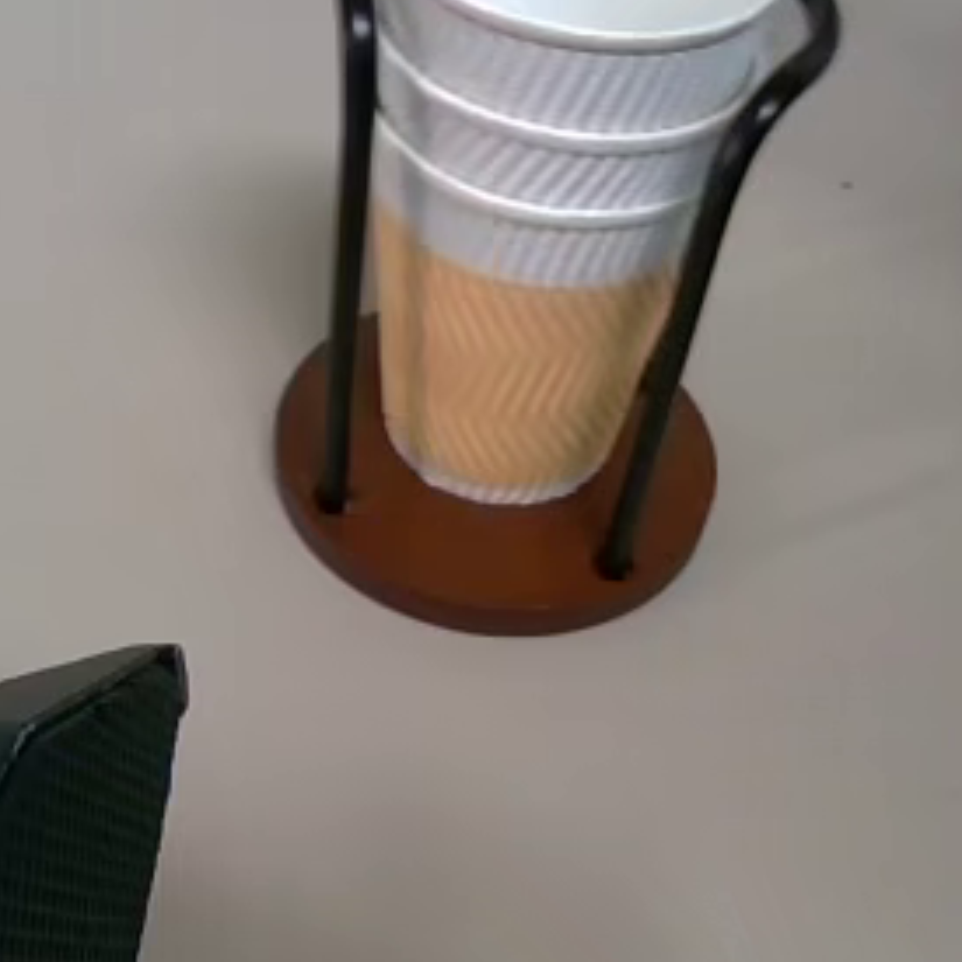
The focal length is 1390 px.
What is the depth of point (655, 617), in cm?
31.4
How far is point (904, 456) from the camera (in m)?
0.35
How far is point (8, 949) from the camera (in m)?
0.07
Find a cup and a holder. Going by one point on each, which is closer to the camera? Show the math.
Cup: pixel (519, 316), depth: about 26.9 cm
Holder: pixel (557, 564), depth: about 31.0 cm
Compare the depths: 26.9 < 31.0
Closer to the camera: cup
